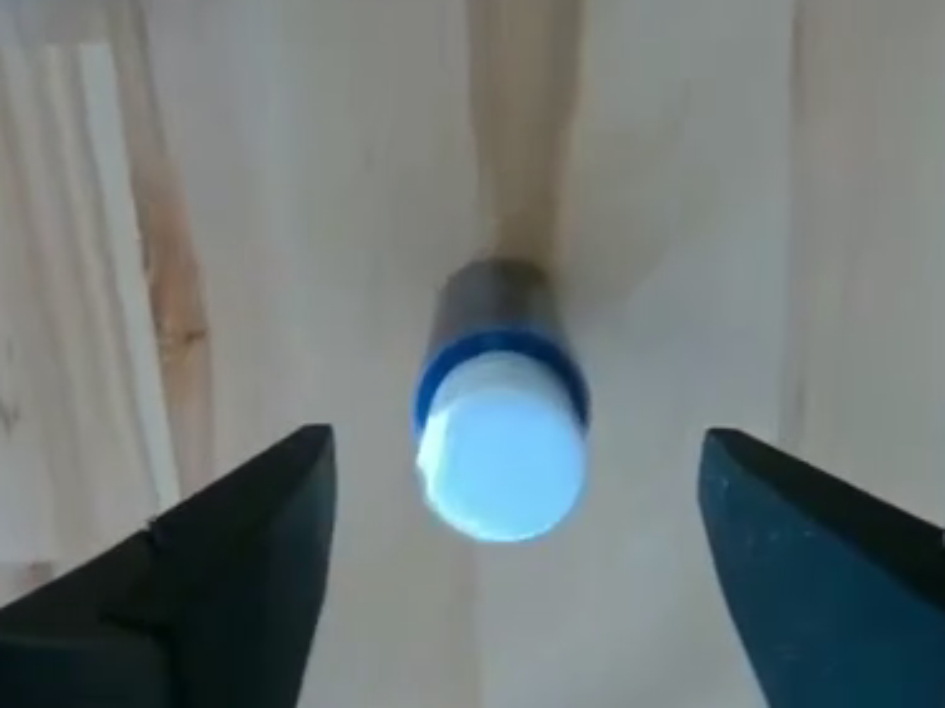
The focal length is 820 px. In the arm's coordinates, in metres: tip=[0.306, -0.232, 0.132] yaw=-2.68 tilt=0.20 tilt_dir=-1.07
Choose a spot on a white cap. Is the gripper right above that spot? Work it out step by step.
White cap: pixel (502, 444)
Where the gripper would land: (508, 434)
Error right in the image ≈ -0.001 m
Error up in the image ≈ -0.002 m
Image right, in the arm's axes = (cos(yaw), sin(yaw)) = (cos(-2.68), sin(-2.68)) = (-0.895, -0.445)
Image up, in the arm's axes = (-sin(yaw), cos(yaw)) = (0.445, -0.895)
Move = error right × image right + error up × image up = -0.001 × (-0.895, -0.445) + (-0.002) × (0.445, -0.895) = (0.000, 0.002) m
New position = tip + move = (0.306, -0.232) + (0.000, 0.002) = (0.306, -0.230) m
Length of the move = √(0.000² + 0.002²) = 0.002 m
Lined up (within 0.02 m)? 0.002 < 0.02, so yes
